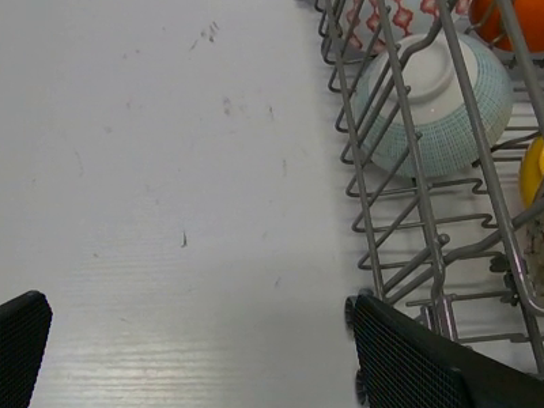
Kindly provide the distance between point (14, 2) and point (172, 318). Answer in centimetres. approx. 35cm
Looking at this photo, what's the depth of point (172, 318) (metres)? approx. 0.39m
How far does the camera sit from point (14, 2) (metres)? approx. 0.51m
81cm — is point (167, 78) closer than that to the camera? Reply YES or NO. YES
